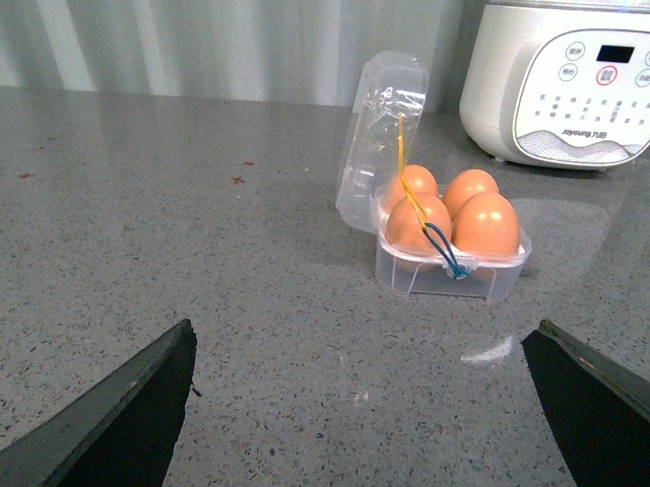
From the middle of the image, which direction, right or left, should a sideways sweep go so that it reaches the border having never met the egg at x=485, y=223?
Left.
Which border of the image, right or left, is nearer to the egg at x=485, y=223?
Right.
